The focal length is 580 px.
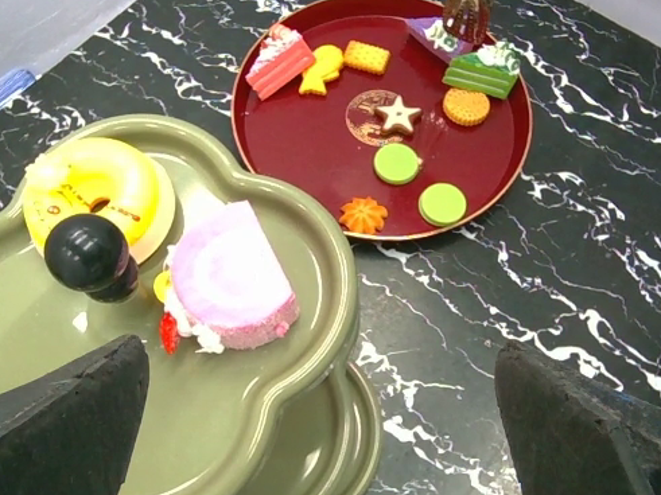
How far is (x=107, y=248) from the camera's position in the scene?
210mm

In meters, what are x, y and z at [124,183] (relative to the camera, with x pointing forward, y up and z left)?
(0.268, 0.029, 0.094)

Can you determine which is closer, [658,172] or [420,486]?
[420,486]

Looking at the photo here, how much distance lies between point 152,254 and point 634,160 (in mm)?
527

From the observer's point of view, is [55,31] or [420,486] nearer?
[420,486]

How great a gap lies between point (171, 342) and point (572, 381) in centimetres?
18.1

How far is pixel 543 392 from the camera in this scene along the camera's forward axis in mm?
116

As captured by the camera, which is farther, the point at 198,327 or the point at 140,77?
the point at 140,77

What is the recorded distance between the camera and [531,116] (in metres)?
0.591

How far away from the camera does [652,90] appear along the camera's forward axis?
642 mm

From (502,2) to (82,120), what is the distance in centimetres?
49.1

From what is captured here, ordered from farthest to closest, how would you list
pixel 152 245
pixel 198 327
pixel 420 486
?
pixel 420 486 → pixel 152 245 → pixel 198 327

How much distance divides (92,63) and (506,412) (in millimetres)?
635

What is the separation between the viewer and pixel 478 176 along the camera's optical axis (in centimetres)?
58.6

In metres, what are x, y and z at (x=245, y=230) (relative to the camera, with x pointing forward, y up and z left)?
(0.253, 0.007, 0.037)

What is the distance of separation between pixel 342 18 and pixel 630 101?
0.328 meters

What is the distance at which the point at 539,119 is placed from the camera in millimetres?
623

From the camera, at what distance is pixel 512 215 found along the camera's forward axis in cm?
57.5

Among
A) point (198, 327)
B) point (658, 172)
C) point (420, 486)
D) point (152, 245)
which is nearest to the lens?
point (198, 327)

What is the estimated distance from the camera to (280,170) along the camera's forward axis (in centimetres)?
58.7

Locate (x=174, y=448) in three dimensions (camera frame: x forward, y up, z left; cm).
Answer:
(24.7, -8.7, 6.7)

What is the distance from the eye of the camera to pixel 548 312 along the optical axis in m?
0.534

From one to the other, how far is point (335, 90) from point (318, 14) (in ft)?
0.318
